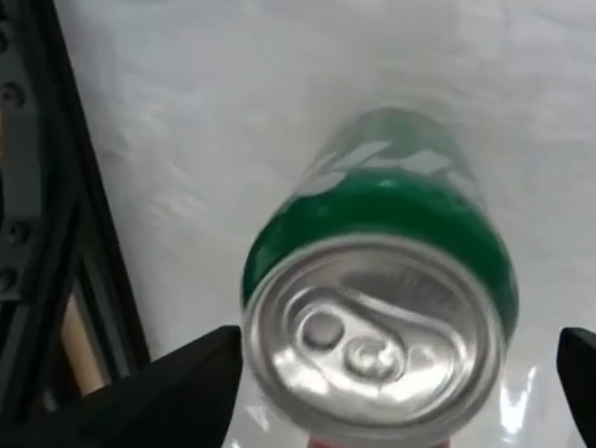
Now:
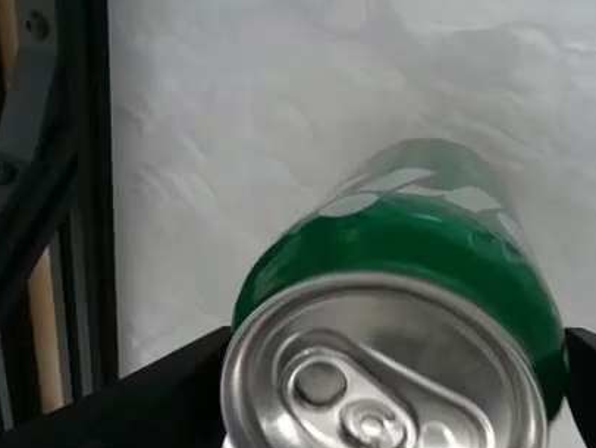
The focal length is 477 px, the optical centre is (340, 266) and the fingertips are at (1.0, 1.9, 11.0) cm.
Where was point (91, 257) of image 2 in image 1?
[111, 290]
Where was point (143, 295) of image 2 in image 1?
[163, 313]
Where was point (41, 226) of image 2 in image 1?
[64, 273]
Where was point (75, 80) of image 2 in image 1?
[59, 136]
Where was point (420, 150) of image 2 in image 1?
[376, 122]
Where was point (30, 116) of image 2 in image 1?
[28, 178]
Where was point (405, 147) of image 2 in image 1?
[364, 121]
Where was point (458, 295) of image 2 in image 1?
[419, 243]
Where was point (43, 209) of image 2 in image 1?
[62, 257]
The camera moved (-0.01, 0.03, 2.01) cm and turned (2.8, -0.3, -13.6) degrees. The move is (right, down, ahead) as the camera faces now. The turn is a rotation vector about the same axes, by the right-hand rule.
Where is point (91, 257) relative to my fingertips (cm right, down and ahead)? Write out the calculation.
Same point in image 1: (111, 290)
Lens distortion: small
Corrected for the turn = (111, 290) rotated by (-2.8, 0.3, 13.6) degrees = (112, 259)
Parallax in x = 112 - 91 = 21 px
Pixels from centre = 112 - 340 = -228 px
Depth = (focal length * move right - pixels from centre * move ahead) / parallax = (477 * (-0.01) - (-228) * 2.01) / 21 = (-4.77 - (-458.28)) / 21 = 453.51 / 21 = 21.6 cm
Right of the camera = (x - centre x) * depth / focal length = (91 - 340) * 21.6 / 477 = -11.3 cm
Down from the camera = (y - centre y) * depth / focal length = (257 - 266) * 21.6 / 477 = -0.4 cm
Offset = (right, down, depth) - fingertips = (-11.3, -0.4, 21.6) - (1.0, 1.9, 11.0) = (-12.3, -2.3, 10.6) cm
Between the fingers? no
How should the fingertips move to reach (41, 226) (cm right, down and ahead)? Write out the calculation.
Same point in image 1: (64, 273)
Lens distortion: small
Corrected for the turn = (64, 273) rotated by (-2.8, 0.3, 13.6) degrees = (71, 231)
Parallax in x = 71 - 41 = 30 px
Pixels from centre = 71 - 340 = -269 px
Depth = (focal length * move right - pixels from centre * move ahead) / parallax = (477 * (-0.01) - (-269) * 2.01) / 30 = (-4.77 - (-540.69)) / 30 = 535.92 / 30 = 17.9 cm
Right of the camera = (x - centre x) * depth / focal length = (41 - 340) * 17.9 / 477 = -11.2 cm
Down from the camera = (y - centre y) * depth / focal length = (226 - 266) * 17.9 / 477 = -1.5 cm
Offset = (right, down, depth) - fingertips = (-11.2, -1.5, 17.9) - (1.0, 1.9, 11.0) = (-12.2, -3.4, 6.9) cm
Between the fingers? no
